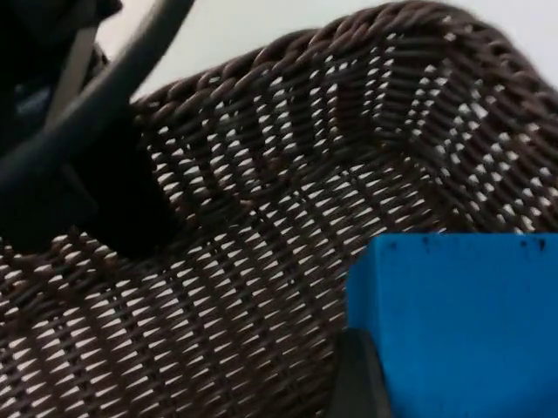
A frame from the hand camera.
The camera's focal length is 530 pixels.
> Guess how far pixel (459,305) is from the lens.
about 10.6 centimeters
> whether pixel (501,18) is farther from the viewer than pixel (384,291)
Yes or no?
yes
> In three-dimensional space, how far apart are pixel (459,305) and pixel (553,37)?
about 43.2 centimeters
